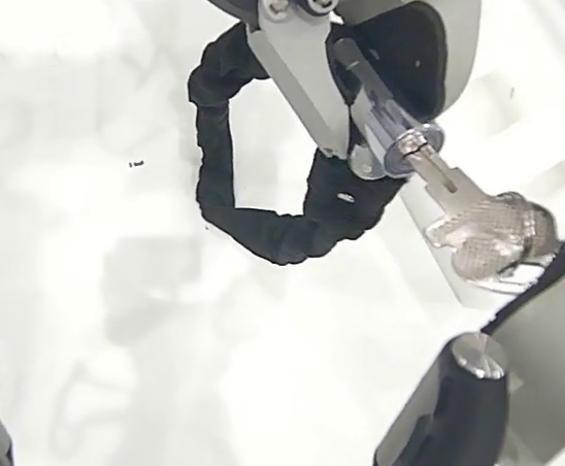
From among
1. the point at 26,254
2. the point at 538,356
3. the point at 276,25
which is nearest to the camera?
the point at 538,356

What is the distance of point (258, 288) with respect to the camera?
40.6 centimetres

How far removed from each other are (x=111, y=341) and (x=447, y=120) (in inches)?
12.86

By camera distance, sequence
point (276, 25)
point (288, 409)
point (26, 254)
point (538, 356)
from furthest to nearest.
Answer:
point (288, 409), point (26, 254), point (276, 25), point (538, 356)

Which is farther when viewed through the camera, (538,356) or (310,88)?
(310,88)

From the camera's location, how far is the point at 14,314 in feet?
1.17

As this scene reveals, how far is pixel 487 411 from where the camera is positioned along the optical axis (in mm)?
77

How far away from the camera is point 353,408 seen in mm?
418

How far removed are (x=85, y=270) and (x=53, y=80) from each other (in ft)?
0.52

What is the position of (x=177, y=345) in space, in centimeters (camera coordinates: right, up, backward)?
(-8.4, -8.9, -38.7)

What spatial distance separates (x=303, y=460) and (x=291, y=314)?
0.12m

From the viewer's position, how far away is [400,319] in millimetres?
434

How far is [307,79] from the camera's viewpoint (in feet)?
0.47

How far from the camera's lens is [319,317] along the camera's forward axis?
417 mm

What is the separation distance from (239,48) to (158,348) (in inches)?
10.52

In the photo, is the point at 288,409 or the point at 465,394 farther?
the point at 288,409

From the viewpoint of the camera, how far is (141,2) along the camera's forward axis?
39.9cm

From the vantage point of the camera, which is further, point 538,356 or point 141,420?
point 141,420

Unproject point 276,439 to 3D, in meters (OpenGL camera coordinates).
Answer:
(-0.007, -0.163, -0.400)

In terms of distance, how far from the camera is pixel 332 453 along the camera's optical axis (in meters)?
0.41

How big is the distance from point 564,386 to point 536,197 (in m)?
0.41

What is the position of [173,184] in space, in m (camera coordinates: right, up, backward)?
(-0.091, 0.040, -0.395)

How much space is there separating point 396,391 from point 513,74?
0.949ft
